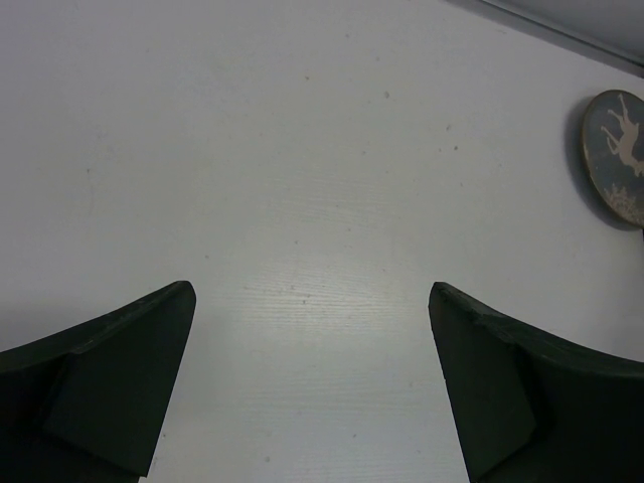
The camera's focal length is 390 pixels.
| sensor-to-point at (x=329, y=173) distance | 0.41 metres |
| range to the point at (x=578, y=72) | 0.59 metres |
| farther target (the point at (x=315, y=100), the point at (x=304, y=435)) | the point at (x=315, y=100) |
